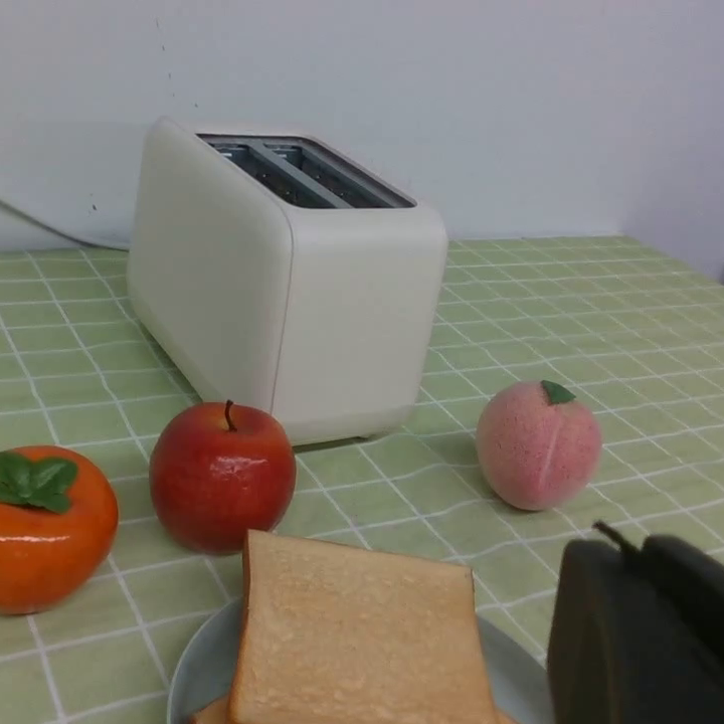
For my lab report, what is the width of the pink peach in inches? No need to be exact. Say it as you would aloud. Three inches.
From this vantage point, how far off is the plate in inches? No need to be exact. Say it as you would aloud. Sixteen inches.
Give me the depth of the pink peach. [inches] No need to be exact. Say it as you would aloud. Twenty-one inches.
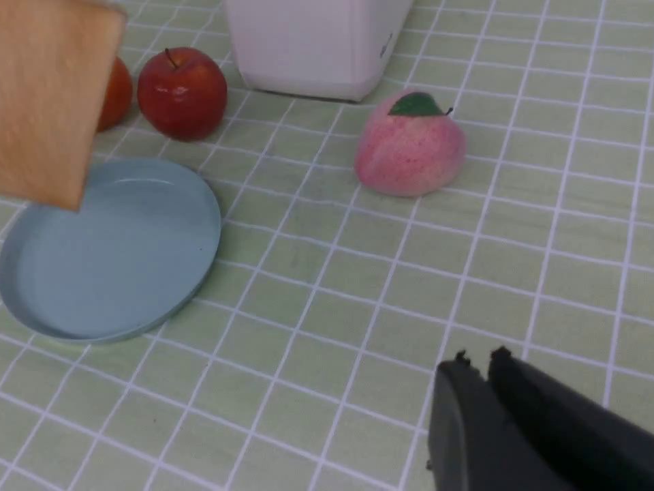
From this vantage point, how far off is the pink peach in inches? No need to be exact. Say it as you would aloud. Seventeen inches.
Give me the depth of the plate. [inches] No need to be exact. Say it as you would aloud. Twenty inches.
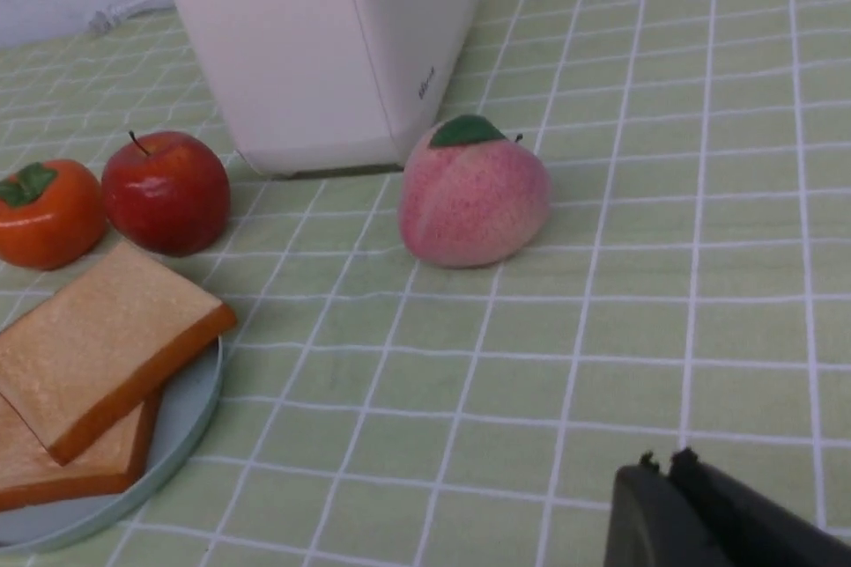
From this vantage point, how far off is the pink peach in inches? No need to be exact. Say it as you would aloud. Sixteen inches.
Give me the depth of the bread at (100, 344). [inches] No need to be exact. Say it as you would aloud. Seventeen inches.
